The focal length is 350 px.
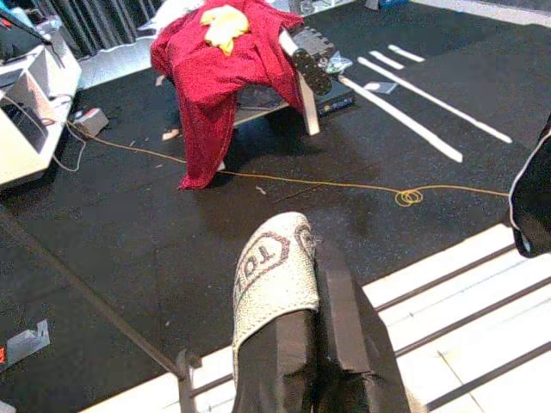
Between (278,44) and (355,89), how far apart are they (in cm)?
68.1

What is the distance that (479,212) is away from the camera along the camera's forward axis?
3.363 feet

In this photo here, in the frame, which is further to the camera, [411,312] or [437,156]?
[437,156]

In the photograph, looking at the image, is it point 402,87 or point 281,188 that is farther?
point 402,87

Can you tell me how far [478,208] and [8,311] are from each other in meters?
1.504

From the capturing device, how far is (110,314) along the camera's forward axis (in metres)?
0.565

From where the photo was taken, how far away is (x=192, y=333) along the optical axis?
92.2 cm

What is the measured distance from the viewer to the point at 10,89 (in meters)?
1.461

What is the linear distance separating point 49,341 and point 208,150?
75.6 cm

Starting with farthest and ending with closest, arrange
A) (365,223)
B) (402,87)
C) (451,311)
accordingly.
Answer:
(402,87)
(365,223)
(451,311)

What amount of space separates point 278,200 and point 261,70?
0.432m

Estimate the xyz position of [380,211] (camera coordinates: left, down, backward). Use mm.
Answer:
(-320, 16, -1103)

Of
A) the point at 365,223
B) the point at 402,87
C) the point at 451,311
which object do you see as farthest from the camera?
the point at 402,87

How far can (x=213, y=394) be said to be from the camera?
81.4 cm

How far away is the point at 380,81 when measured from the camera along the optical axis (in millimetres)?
1681

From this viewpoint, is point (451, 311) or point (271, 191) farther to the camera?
point (271, 191)

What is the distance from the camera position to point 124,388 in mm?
861

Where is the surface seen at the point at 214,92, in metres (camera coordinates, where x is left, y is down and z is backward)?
(0.199, -0.352, -1.075)

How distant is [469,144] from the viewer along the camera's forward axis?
1.237m

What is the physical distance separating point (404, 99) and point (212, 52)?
0.867 meters

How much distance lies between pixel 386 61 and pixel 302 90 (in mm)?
753

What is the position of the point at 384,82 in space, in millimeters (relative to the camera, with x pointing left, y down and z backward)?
(-506, -597, -1667)

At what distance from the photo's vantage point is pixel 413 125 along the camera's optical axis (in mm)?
1383
